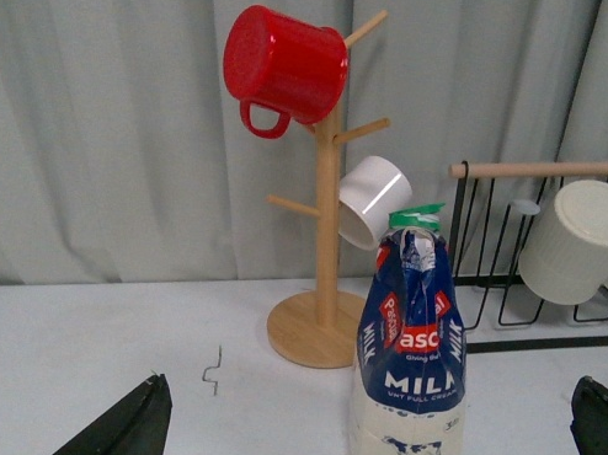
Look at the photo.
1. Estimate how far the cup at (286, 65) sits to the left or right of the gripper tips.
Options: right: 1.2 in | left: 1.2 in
left: 1.2 in
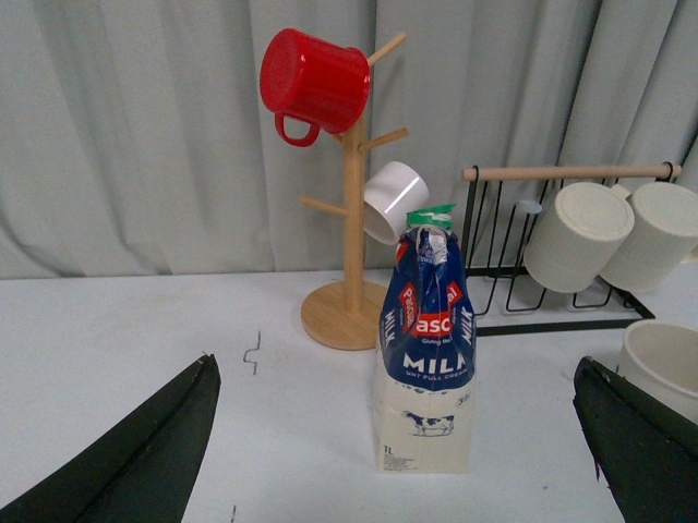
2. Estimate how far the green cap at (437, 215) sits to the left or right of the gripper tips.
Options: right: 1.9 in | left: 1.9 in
right: 1.9 in
